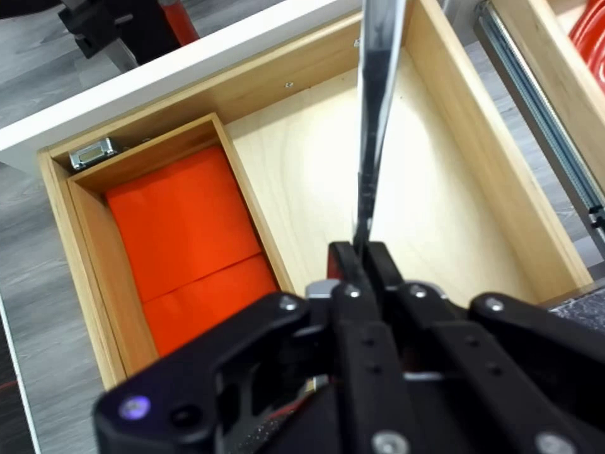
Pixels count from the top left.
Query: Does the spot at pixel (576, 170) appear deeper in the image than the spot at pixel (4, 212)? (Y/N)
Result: N
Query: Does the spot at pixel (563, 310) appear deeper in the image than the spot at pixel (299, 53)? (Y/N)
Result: N
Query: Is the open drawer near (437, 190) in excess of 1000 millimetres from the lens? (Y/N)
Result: N
